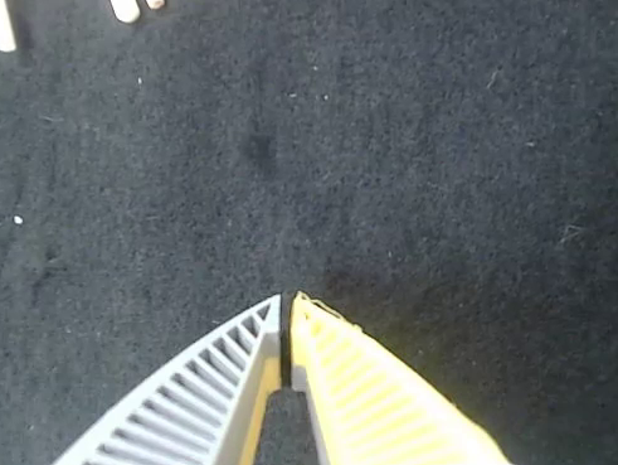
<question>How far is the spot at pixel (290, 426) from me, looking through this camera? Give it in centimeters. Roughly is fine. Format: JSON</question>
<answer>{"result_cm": 15}</answer>
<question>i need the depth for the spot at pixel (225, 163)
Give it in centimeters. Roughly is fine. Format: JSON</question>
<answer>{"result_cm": 16}</answer>
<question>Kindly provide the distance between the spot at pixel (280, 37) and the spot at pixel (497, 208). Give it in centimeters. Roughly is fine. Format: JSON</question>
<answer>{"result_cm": 7}</answer>
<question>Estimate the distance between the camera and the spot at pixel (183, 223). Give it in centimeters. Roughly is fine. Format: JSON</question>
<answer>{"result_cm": 16}</answer>
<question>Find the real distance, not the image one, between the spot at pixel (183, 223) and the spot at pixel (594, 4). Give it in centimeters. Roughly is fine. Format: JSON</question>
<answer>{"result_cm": 12}</answer>
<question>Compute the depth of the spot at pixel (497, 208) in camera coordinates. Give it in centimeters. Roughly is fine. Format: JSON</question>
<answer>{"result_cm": 15}</answer>
